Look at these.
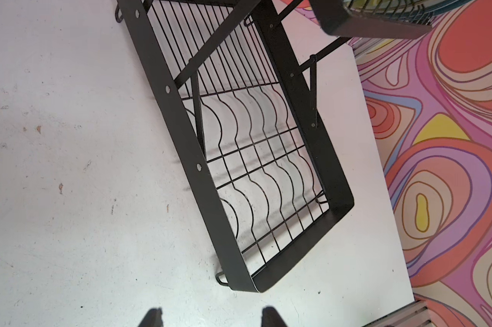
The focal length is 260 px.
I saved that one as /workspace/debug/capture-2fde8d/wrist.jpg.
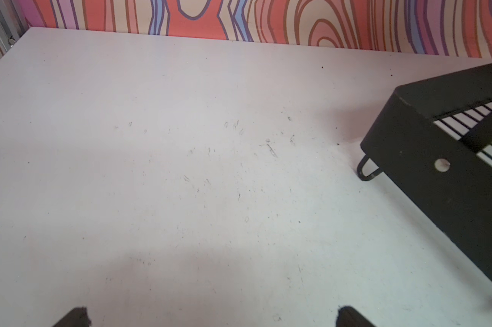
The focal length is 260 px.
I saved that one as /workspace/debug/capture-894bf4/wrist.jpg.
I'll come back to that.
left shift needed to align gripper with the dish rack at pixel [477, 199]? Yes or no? no
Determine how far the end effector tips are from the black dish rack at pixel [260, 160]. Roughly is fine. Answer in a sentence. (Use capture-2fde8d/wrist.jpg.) Measured at the fingertips, my distance to the black dish rack at pixel [260, 160] is 36 cm.
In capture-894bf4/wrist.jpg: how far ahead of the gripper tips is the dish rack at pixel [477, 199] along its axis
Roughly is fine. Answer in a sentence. Measured along the approach axis, the fingertips are short of the dish rack at pixel [477, 199] by 7 cm.
